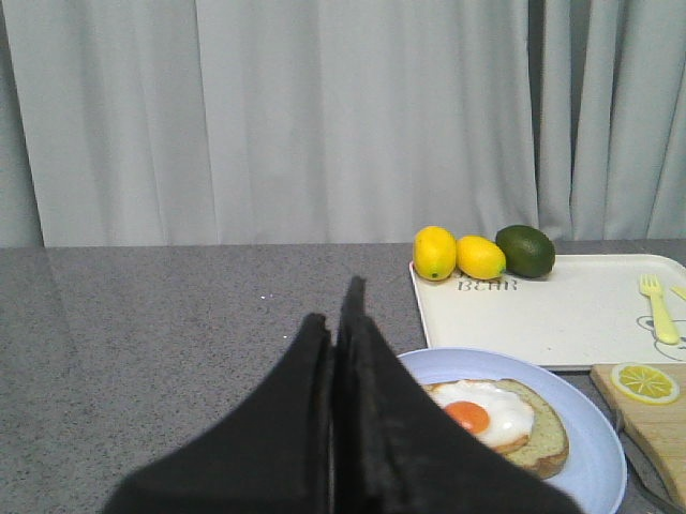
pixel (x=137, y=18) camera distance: 74.1 cm.
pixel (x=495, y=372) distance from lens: 51.9 cm.
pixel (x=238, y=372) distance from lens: 56.2 cm.
